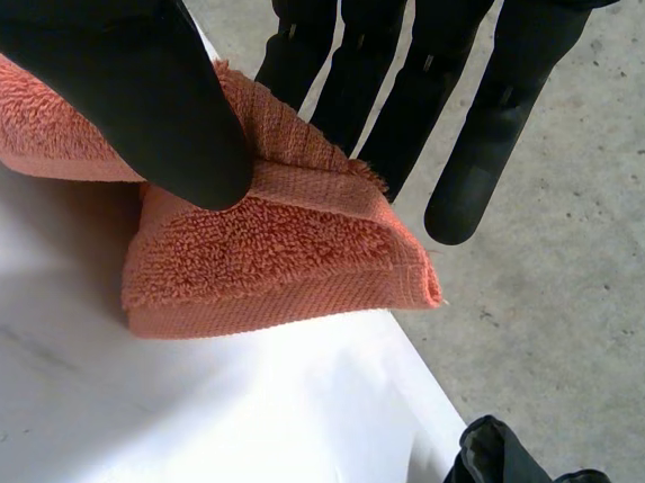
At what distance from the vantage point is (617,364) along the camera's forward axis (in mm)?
552

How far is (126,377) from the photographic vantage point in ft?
0.61

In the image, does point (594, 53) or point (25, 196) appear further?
point (594, 53)

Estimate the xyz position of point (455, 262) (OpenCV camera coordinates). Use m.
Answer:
(0.179, 0.029, 0.603)

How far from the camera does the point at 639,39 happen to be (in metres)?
0.52

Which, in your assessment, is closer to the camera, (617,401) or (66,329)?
(66,329)

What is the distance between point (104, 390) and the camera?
0.17 meters

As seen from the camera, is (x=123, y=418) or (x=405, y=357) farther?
(x=405, y=357)

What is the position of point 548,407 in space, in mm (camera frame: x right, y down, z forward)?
(291, 213, 580)

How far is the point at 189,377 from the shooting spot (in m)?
0.21

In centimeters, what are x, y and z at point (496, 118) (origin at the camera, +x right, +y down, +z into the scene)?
(4.6, -3.2, 11.6)

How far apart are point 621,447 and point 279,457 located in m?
0.53

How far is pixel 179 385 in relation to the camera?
207 millimetres

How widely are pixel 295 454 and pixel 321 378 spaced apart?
0.264 ft

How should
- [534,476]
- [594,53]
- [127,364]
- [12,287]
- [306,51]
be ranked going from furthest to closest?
[594,53]
[534,476]
[127,364]
[12,287]
[306,51]

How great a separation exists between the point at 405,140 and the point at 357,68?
0.03m

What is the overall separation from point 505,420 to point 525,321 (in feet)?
0.45

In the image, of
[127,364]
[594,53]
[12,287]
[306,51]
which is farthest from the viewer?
[594,53]

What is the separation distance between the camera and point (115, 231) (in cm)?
22.4

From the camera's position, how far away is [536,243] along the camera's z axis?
0.57 metres

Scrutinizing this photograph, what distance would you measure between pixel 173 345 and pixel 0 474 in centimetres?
9.2

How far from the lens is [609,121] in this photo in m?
0.54

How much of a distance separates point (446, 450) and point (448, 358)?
6.54 inches
